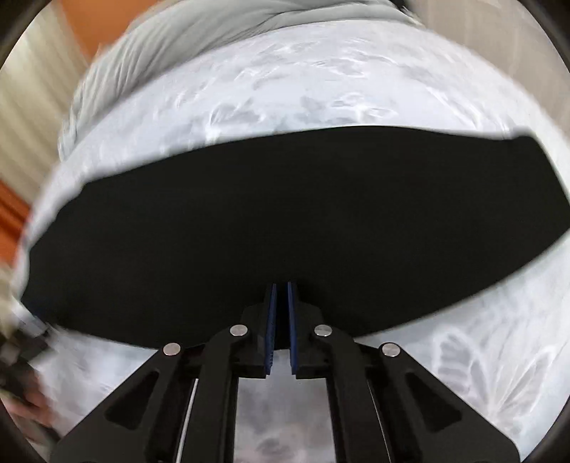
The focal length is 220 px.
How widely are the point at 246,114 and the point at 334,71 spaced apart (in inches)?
6.19

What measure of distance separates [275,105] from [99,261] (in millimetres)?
257

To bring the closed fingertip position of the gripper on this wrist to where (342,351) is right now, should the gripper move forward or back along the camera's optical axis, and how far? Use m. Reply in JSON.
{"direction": "back", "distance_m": 0.064}

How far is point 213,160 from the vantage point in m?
0.18

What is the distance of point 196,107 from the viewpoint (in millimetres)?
275

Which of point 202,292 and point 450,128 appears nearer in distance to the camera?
point 202,292

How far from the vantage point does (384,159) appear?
15.1 centimetres

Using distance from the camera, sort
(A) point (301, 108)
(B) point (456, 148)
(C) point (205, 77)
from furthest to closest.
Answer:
(C) point (205, 77)
(A) point (301, 108)
(B) point (456, 148)

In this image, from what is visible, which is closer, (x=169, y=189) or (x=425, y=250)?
(x=425, y=250)

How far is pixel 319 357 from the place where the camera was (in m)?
0.07

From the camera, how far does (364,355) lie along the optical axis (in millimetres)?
69

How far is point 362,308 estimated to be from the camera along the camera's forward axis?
112 millimetres

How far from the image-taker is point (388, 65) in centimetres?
24.9

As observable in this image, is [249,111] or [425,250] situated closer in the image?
[425,250]

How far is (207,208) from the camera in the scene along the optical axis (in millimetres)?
158

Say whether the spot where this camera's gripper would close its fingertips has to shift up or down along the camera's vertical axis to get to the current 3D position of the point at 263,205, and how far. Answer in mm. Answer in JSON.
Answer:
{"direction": "up", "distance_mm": 54}

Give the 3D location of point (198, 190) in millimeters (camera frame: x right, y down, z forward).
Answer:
(-69, -34, 167)

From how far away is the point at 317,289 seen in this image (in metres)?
0.12

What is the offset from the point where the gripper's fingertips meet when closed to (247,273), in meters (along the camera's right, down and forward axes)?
(-0.023, -0.011, 0.002)

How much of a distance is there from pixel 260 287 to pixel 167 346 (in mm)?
68

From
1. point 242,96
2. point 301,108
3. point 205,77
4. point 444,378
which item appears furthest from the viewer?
point 205,77

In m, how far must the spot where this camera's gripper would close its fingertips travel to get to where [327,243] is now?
0.04

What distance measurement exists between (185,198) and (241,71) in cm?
31.0

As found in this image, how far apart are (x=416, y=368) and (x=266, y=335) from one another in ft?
0.19

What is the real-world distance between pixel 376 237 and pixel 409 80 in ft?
0.88

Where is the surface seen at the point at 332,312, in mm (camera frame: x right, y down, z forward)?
(27, 45, 114)

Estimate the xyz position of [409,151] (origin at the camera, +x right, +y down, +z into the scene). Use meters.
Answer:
(0.104, -0.065, 0.150)
